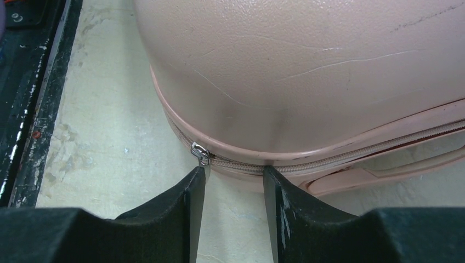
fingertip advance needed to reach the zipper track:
1.4 cm
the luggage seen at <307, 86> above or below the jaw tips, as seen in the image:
Above
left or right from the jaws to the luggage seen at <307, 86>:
Right
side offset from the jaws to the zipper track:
Left 0.9 cm
